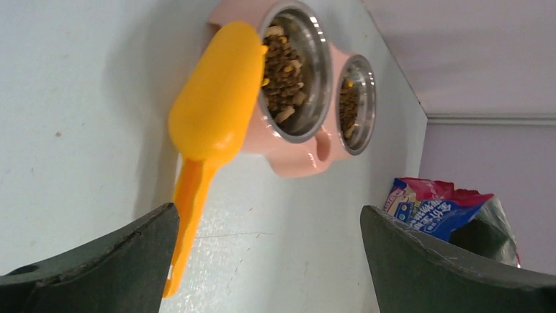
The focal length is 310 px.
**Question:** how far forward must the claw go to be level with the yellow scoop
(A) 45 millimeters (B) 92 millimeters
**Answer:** B

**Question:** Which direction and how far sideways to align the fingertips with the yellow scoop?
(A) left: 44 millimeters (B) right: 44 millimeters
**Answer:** A

